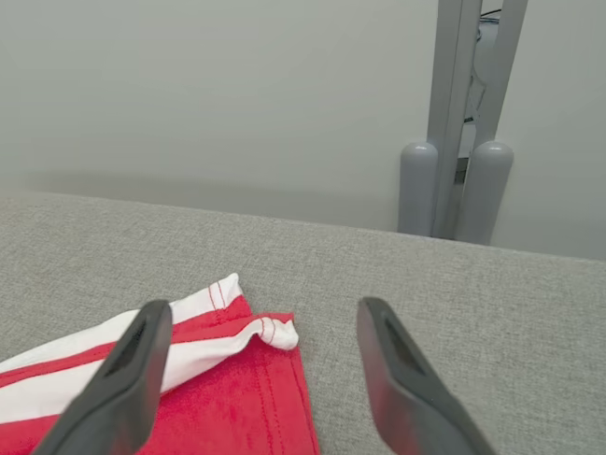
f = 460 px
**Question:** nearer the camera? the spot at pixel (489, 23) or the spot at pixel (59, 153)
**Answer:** The spot at pixel (489, 23).

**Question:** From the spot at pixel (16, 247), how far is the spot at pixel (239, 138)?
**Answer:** ~12.1 in.

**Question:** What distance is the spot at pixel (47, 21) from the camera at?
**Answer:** ~20.5 in.

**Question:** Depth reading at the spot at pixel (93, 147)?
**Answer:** ~25.8 in.

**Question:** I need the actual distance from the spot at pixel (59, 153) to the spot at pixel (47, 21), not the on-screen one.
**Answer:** ~8.9 in.

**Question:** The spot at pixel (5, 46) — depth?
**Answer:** ~22.2 in.

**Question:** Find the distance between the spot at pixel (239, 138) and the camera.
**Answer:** ~22.5 in.

